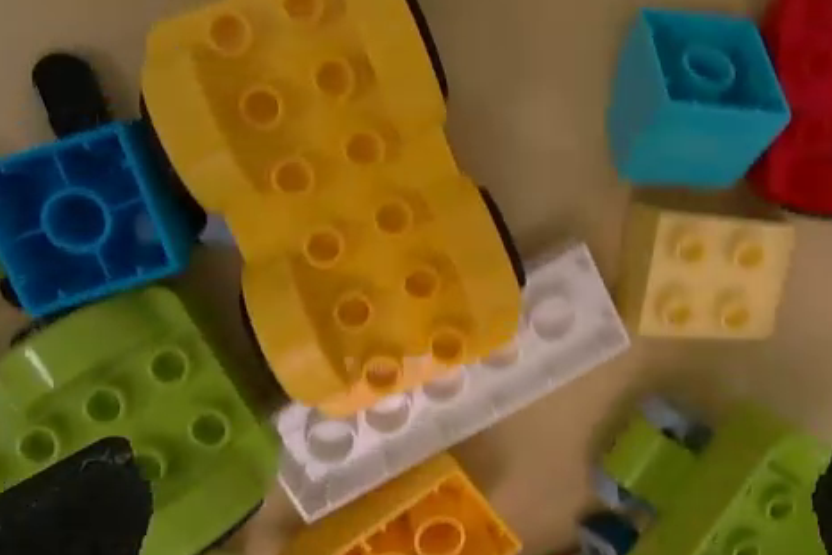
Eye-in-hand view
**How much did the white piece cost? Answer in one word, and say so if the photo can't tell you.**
Unknown

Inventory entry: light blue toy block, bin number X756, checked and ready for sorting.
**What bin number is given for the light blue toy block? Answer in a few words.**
Bin number X756

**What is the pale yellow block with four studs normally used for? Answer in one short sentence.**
It is normally used for building things by joining it to other toy blocks.

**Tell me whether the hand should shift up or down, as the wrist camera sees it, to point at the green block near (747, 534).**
Down

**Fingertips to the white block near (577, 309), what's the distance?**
Approximately 0.092 meters

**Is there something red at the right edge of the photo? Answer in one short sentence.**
Yes, part of a red object shows at the upper right edge.

